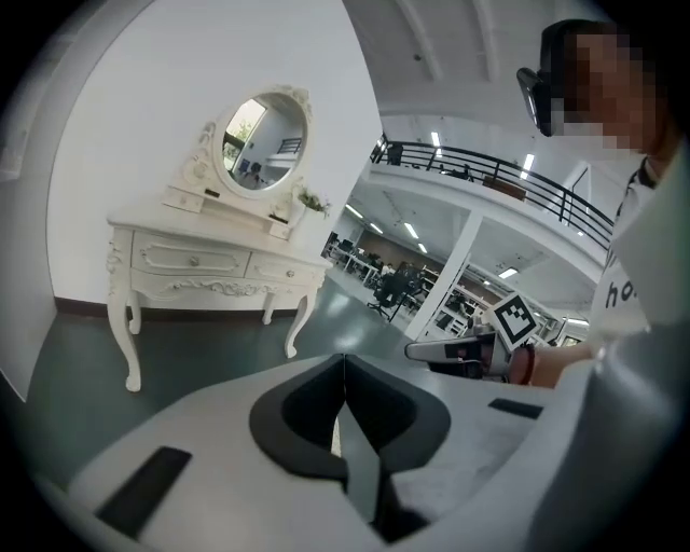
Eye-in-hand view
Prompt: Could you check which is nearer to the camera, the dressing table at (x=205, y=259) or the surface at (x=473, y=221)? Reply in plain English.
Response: Going with the dressing table at (x=205, y=259).

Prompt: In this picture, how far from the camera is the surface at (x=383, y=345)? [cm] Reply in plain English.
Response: 189 centimetres or so.

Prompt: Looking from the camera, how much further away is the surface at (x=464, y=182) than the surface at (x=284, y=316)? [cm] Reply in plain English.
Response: It's 65 centimetres farther away.

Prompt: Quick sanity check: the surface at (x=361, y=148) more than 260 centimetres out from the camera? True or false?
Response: false

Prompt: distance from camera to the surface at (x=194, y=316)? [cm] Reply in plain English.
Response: Maybe 86 centimetres.

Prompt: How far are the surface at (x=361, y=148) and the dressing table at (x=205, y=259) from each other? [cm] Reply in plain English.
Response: Looks like 136 centimetres.

